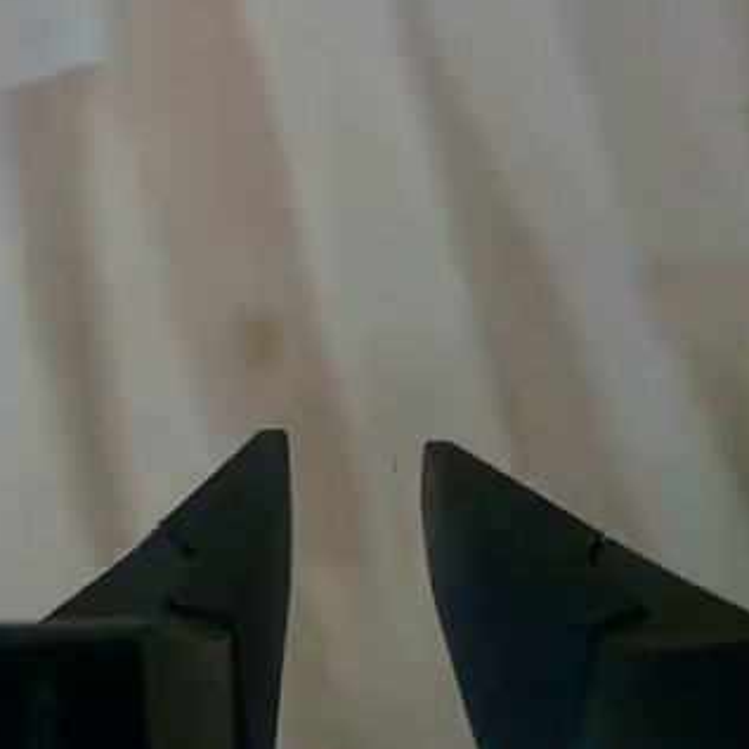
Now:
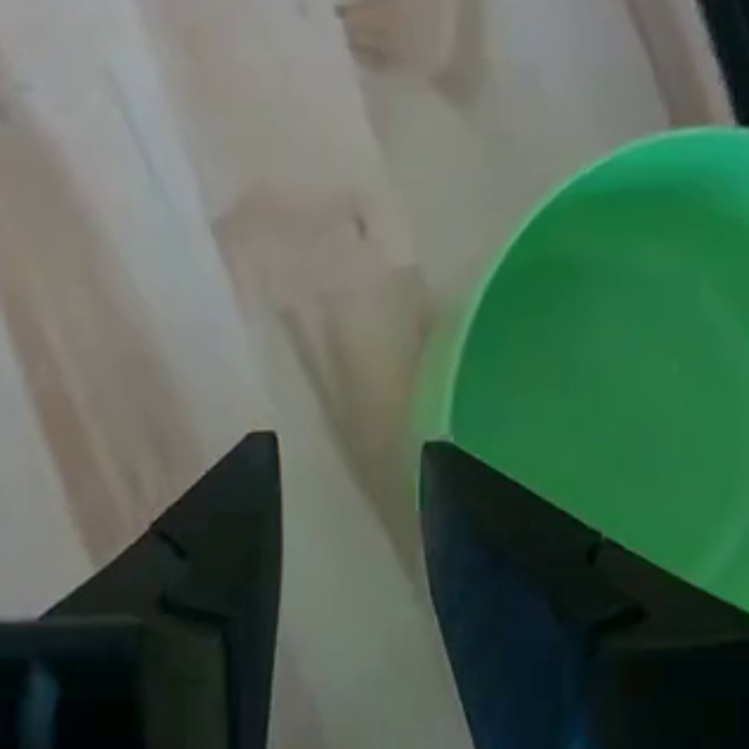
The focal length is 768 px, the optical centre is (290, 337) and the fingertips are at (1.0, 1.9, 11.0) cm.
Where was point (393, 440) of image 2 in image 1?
out of view
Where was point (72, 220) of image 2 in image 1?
[531, 272]
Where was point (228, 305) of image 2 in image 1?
[644, 342]
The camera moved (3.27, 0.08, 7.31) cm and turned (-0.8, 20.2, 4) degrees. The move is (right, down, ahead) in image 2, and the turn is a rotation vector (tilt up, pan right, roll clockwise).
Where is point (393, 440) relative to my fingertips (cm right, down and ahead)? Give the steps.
In image 1: out of view, so can't triangulate
Depth by eye ≈ 17.6 cm
Right of the camera = (x - centre x) * depth / focal length = (393 - 290) * 17.6 / 768 = 2.4 cm
Down from the camera = (y - centre y) * depth / focal length = (440 - 337) * 17.6 / 768 = 2.4 cm
From the fingertips = (right, down, depth) - fingertips = (2.4, 2.4, 17.6) - (1.0, 1.9, 11.0) = (1.4, 0.5, 6.6) cm
Is that point where the fingertips would close? no
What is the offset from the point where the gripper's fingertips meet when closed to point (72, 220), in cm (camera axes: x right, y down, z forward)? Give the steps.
In image 1: (531, 272)
Lens distortion: small
Without the rotation = (531, 272) rotated by (0.8, -20.2, -4) degrees = (248, 257)
Disparity in x = 248 - 72 = 176 px
Pixels from centre = 248 - 290 = -42 px
Depth = (focal length * move right - pixels from centre * move ahead) / disparity = (768 * 3.27 - (-42) * 7.31) / 176 = (2511.36 - (-307.02)) / 176 = 2818.38 / 176 = 16.0 cm
Right of the camera = (x - centre x) * depth / focal length = (72 - 290) * 16.0 / 768 = -4.5 cm
Down from the camera = (y - centre y) * depth / focal length = (220 - 337) * 16.0 / 768 = -2.4 cm
From the fingertips = (right, down, depth) - fingertips = (-4.5, -2.4, 16.0) - (1.0, 1.9, 11.0) = (-5.5, -4.3, 5.0) cm
Is that point where the fingertips would close? no
